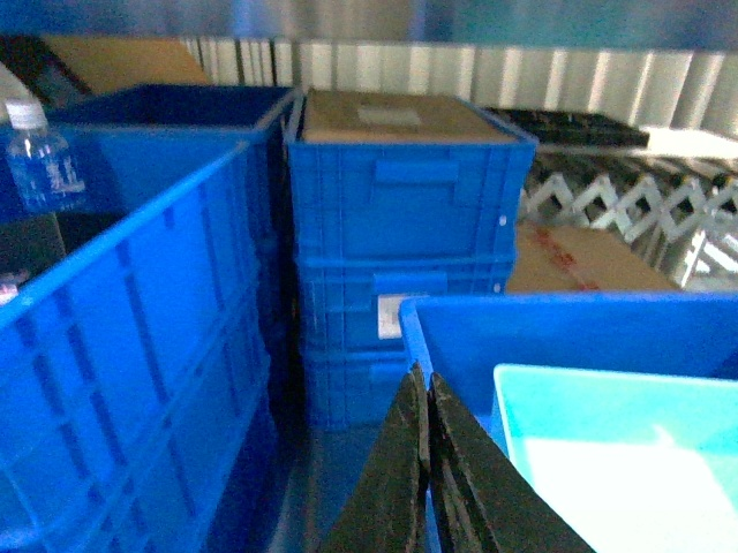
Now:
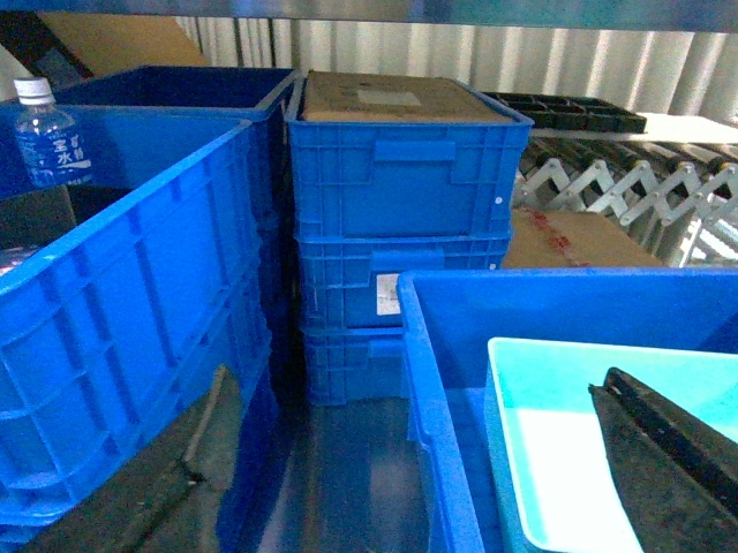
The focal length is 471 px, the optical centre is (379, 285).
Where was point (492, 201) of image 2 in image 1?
[497, 222]
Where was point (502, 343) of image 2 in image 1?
[508, 372]
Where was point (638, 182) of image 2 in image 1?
[642, 198]
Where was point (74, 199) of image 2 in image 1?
[66, 224]
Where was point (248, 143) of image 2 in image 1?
[246, 165]
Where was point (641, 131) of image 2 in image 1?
[644, 147]
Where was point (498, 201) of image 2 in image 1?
[502, 222]
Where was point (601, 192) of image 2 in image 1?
[604, 208]
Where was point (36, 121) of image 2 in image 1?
[28, 144]
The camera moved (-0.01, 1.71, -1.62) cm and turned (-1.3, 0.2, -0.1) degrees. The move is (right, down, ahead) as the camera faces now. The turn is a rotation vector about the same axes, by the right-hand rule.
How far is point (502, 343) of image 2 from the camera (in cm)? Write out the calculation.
Match in image 1: (508, 372)
Lens distortion: small
Corrected for the turn = (508, 372) rotated by (1.3, -0.2, 0.1) degrees = (506, 361)
Shift in y = 361 - 343 = 18 px
Pixels from centre = 361 - 285 = 76 px
Depth = (focal length * move down - pixels from centre * move ahead) / shift = (471 * 1.71 - 76 * (-1.62)) / 18 = (805.41 - (-123.12)) / 18 = 928.53 / 18 = 51.6 cm
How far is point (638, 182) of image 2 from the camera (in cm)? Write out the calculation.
Match in image 1: (642, 198)
Lens distortion: small
Corrected for the turn = (642, 198) rotated by (1.3, -0.2, 0.1) degrees = (641, 188)
Shift in y = 188 - 182 = 6 px, too small to triangulate
Depth: about 114.5 cm
